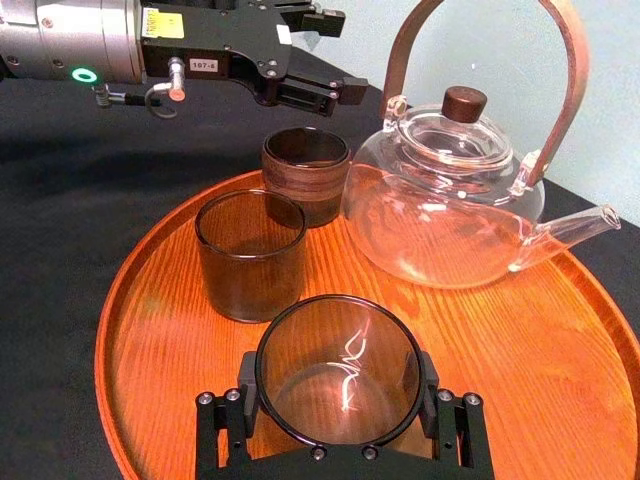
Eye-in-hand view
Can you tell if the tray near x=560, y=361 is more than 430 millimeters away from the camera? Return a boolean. False
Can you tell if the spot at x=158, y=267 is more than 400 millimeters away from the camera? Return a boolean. False
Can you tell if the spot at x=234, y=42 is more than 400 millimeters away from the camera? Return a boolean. False
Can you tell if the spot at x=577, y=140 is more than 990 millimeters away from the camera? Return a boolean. False
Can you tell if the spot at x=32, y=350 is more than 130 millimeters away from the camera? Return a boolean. True
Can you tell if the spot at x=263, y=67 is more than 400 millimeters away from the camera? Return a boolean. False
